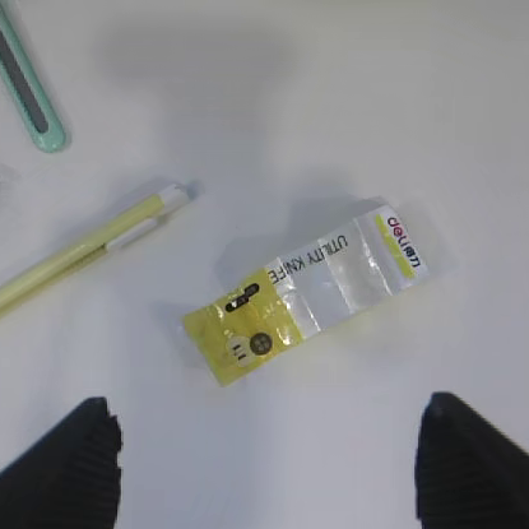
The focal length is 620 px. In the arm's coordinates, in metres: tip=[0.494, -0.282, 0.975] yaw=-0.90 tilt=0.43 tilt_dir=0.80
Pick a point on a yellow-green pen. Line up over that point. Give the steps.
Yellow-green pen: at (152, 210)
Spot straight below the gripper: (278, 338)
Gap right in the picture ≈ -0.061 m
Gap up in the picture ≈ 0.061 m
Picture right, in the arm's axes = (cos(yaw), sin(yaw)) = (cos(-0.90), sin(-0.90)) = (0.622, -0.783)
Picture up, in the arm's axes = (-sin(yaw), cos(yaw)) = (0.783, 0.622)
Move = gap right * picture right + gap up * picture up = -0.061 * (0.622, -0.783) + 0.061 * (0.783, 0.622) = (0.010, 0.086) m
New position = tip + move = (0.494, -0.282) + (0.010, 0.086) = (0.504, -0.196) m
Length of the move = sqrt(0.010^2 + 0.086^2) = 0.087 m
Lined up to begin with (within 0.02 m)? 0.087 >= 0.02, so no
